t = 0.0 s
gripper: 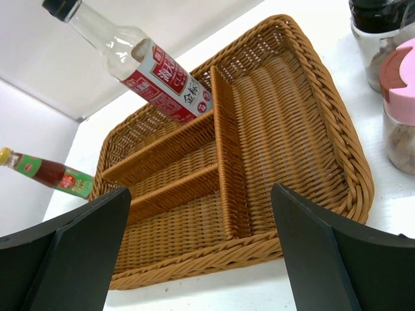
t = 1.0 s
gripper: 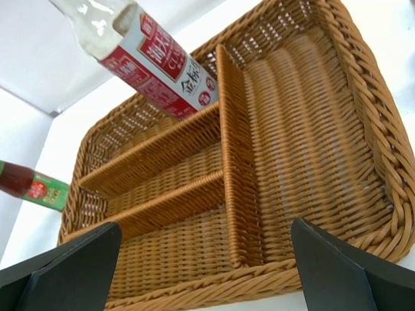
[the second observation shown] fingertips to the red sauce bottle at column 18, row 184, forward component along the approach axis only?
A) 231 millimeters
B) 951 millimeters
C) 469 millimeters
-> A
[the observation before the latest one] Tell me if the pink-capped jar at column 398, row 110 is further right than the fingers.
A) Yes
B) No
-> A
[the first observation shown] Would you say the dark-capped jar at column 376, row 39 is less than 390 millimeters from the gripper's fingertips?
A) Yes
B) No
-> A
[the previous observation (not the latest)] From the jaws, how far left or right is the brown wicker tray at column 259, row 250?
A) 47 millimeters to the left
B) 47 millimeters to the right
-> B
